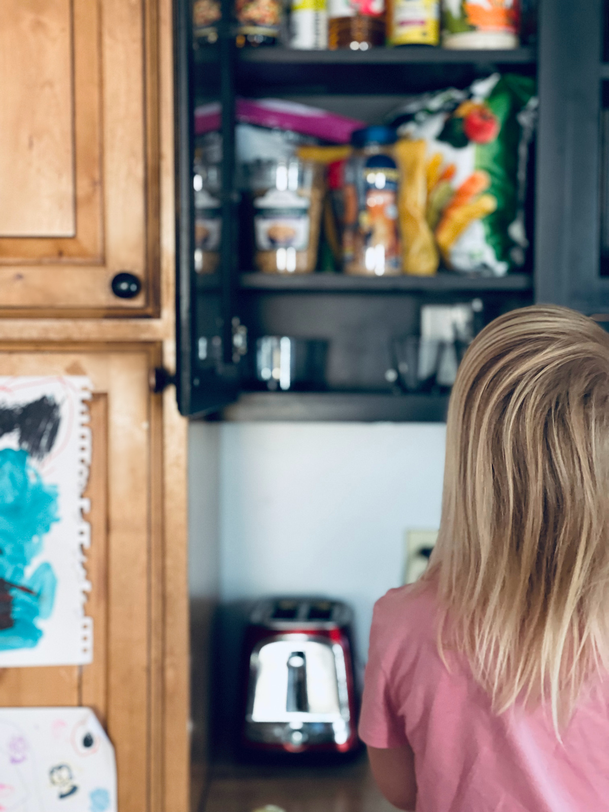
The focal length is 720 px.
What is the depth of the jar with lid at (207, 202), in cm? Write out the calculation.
Opposite edges: (207, 133), (206, 274)
True span ≈ 21.8 cm
Span in pixels = √((207 - 206)² + (274 - 133)²) = 141 px
Depth = focal length · true span / span in pixels = 720 · 21.8 / 141 = 111.3 cm
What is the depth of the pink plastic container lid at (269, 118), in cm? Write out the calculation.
Opposite edges: (194, 113), (364, 125)
True span ≈ 32.2 cm
Span in pixels = √((364 - 194)² + (125 - 113)²) = 170 px
Depth = focal length · true span / span in pixels = 720 · 32.2 / 170 = 136.4 cm
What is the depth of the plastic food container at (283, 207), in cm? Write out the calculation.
Opposite edges: (292, 155), (298, 273)
True span ≈ 20.3 cm
Span in pixels = √((298 - 292)² + (273 - 155)²) = 118 px
Depth = focal length · true span / span in pixels = 720 · 20.3 / 118 = 123.9 cm
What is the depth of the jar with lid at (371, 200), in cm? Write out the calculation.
Opposite edges: (372, 125), (371, 274)
True span ≈ 25.6 cm
Span in pixels = √((372 - 371)² + (274 - 125)²) = 149 px
Depth = focal length · true span / span in pixels = 720 · 25.6 / 149 = 123.7 cm
